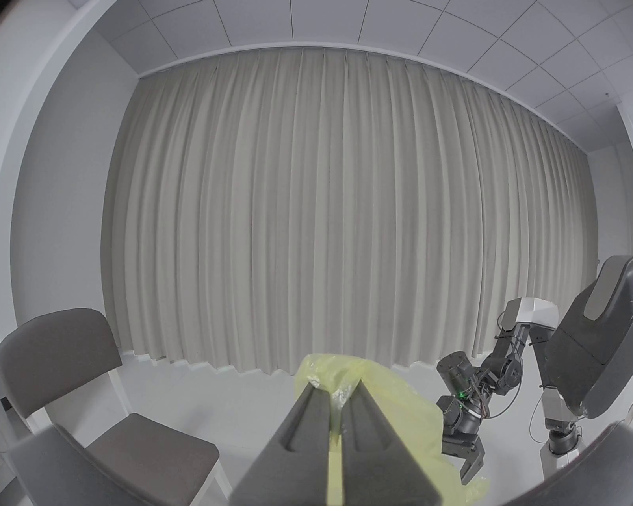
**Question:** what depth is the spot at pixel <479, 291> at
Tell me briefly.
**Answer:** The spot at pixel <479, 291> sits 1.3 meters from the camera.

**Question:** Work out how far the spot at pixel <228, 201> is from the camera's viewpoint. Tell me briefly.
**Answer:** From where the picture was taken, the spot at pixel <228, 201> is about 1.4 meters away.

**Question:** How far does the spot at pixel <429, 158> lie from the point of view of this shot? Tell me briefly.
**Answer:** The camera sees the spot at pixel <429, 158> at a depth of 1.3 meters.

